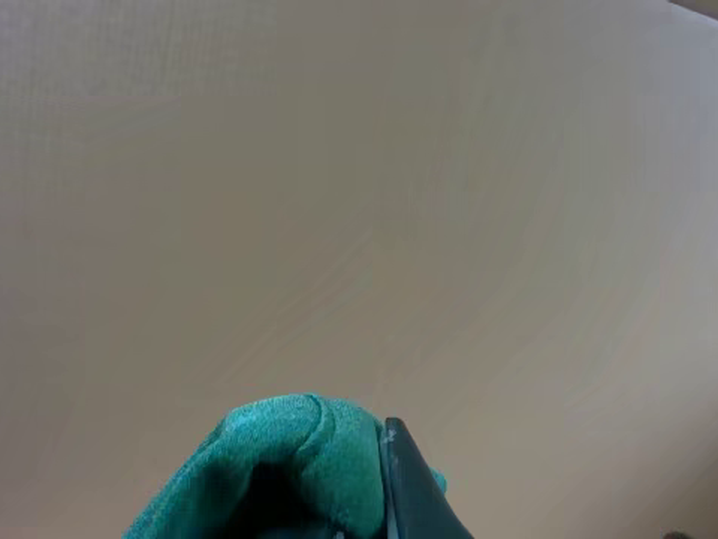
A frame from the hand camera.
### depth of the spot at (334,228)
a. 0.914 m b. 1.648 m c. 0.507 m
c.

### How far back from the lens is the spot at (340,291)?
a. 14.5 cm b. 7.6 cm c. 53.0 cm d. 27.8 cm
c.

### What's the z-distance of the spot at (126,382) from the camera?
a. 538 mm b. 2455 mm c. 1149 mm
a.

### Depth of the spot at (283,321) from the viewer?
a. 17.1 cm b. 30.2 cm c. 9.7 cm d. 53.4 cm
d.

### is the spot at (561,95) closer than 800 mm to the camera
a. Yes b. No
a.

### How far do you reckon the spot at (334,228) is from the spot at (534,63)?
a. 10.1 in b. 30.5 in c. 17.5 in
a.

